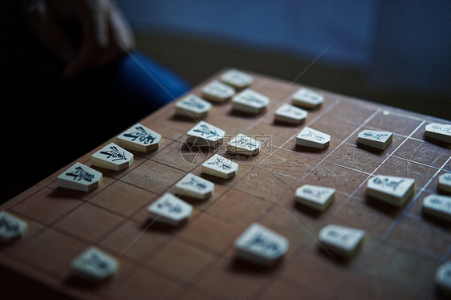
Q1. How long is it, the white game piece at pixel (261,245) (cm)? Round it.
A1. 3

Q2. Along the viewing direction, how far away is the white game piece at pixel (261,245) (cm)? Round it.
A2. 38

